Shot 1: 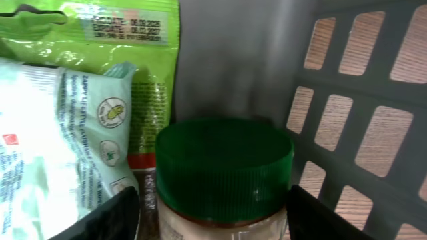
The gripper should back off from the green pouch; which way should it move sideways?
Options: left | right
right

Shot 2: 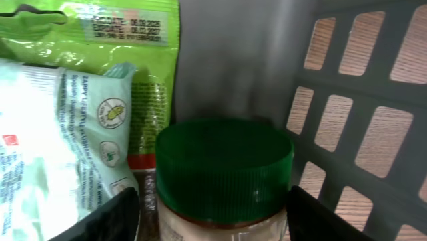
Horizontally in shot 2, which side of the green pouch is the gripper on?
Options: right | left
right

